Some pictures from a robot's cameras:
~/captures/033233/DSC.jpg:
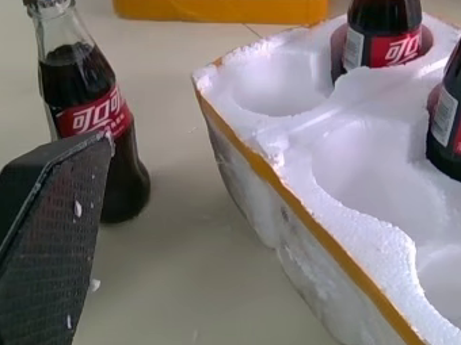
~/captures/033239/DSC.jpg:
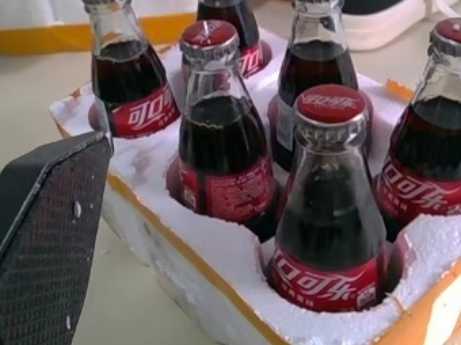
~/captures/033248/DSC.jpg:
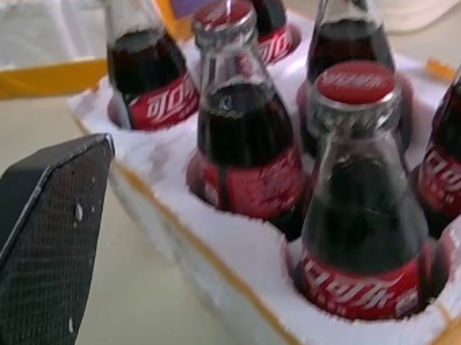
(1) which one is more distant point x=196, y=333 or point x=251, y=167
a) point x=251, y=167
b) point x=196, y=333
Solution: b
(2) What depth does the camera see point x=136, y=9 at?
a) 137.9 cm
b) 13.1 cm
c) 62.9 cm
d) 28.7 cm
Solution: d
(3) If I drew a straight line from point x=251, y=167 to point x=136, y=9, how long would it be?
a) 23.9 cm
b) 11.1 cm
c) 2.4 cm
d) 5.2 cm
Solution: b
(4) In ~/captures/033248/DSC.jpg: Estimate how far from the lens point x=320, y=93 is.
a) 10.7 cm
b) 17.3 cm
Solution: b
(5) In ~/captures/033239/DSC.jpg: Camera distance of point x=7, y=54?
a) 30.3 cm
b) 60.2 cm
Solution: b
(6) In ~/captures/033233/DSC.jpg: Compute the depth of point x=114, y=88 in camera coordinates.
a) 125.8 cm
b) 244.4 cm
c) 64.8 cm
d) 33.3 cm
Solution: d
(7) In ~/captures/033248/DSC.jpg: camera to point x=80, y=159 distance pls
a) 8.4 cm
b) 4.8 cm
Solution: a
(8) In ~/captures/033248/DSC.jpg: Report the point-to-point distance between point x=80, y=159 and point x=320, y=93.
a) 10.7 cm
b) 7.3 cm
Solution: a
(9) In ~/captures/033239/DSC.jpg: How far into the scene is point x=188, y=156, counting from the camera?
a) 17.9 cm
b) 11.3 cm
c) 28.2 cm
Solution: c
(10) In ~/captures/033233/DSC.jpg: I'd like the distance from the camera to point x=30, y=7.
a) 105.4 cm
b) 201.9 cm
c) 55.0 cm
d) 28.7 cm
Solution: d
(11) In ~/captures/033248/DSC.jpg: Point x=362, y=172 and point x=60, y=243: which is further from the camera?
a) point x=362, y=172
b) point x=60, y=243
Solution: a
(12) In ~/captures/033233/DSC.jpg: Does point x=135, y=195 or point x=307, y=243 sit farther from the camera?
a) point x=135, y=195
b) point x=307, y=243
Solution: a
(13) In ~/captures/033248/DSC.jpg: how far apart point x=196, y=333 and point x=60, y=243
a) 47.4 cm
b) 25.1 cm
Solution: b
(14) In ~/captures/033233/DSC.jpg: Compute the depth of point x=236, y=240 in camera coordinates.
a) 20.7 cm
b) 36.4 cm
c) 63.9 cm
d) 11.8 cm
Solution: b
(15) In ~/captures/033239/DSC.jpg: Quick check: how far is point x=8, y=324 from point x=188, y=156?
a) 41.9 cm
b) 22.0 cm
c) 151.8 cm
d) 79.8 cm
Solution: b
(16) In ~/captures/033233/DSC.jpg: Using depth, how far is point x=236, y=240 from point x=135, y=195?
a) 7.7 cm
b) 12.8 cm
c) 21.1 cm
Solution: a
